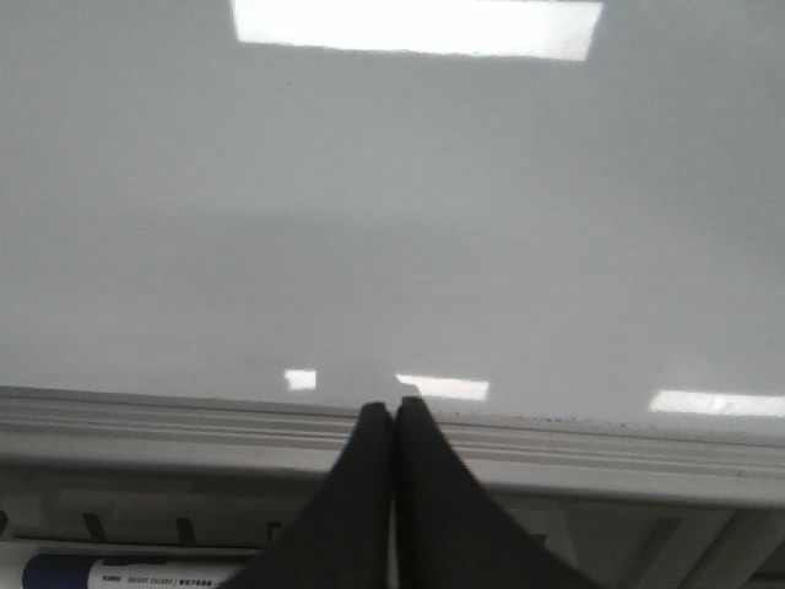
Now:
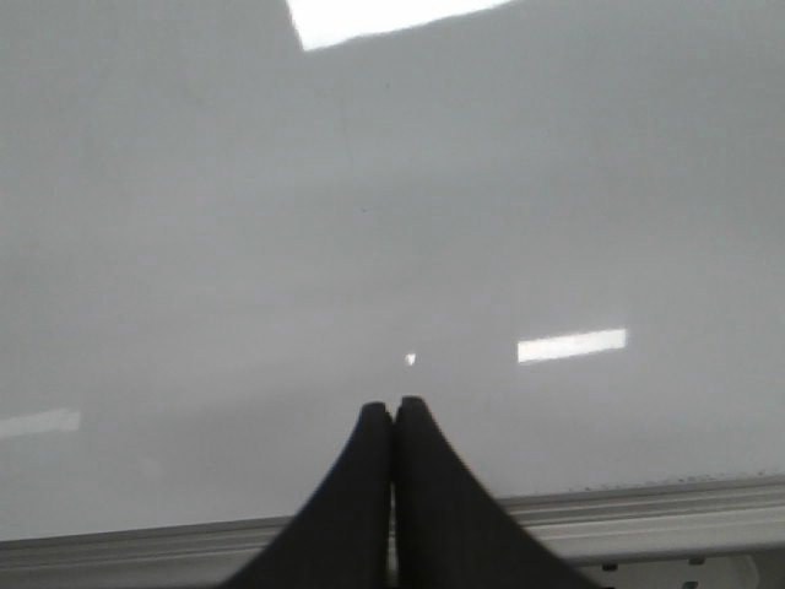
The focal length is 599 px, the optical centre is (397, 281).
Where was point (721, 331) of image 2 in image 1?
[607, 297]
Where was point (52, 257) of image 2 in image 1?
out of view
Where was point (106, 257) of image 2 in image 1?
out of view
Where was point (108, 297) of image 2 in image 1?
out of view
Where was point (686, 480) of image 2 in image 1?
[550, 426]
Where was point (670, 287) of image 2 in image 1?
[570, 244]
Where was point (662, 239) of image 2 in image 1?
[573, 197]
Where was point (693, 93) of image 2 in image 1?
[627, 67]
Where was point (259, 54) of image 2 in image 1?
out of view
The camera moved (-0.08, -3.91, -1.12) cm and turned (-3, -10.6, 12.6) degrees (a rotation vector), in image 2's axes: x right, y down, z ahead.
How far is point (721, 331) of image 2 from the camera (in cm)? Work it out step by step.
Same point in image 1: (607, 297)
Lens distortion: small
Without the rotation = (607, 297) rotated by (3, 10.6, -12.6) degrees = (736, 203)
Parallax in y = 203 − 331 = -128 px
Pixels from centre = 203 − 281 = -78 px
Depth = (focal length × move down − pixels from centre × move ahead) / parallax = (599 × (-3.91) − (-78) × (-1.12)) / (-128) = (-2342.09 − 87.36) / (-128) = -2429.45 / (-128) = 19.0 cm
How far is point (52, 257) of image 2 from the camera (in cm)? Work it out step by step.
Same point in image 1: out of view, so can't triangulate
Depth ≈ 21.1 cm
